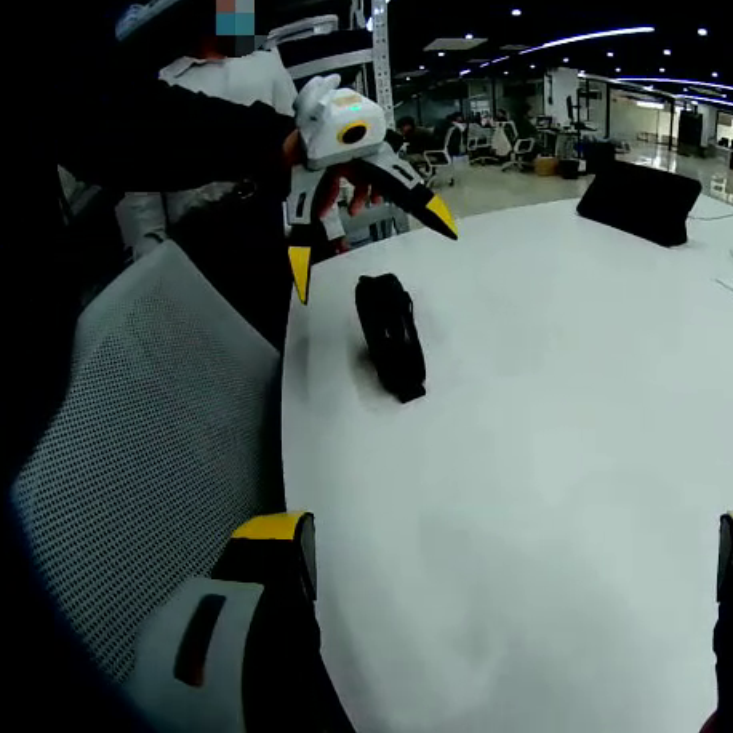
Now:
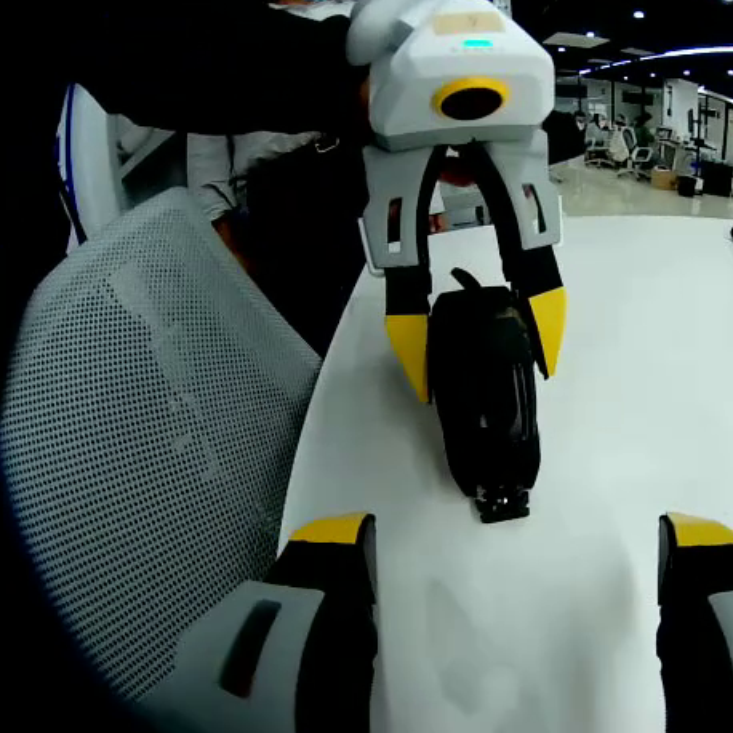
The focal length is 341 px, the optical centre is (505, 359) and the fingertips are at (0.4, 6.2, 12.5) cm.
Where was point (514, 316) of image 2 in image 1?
[394, 279]
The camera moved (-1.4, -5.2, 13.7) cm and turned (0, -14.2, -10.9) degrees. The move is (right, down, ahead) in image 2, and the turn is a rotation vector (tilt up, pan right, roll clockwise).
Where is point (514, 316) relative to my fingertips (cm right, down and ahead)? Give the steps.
Same point in image 1: (394, 279)
Lens distortion: too large to triangulate
Estimated depth ≈ 14.1 cm
Right of the camera = (x - centre x) * depth / focal length = (514 - 505) * 14.1 / 341 = 0.4 cm
Down from the camera = (y - centre y) * depth / focal length = (316 - 359) * 14.1 / 341 = -1.8 cm
Offset = (right, down, depth) - fingertips = (0.4, -1.8, 14.1) - (0.4, 6.2, 12.5) = (0.0, -8.0, 1.6) cm
Is that point where the fingertips would close? no
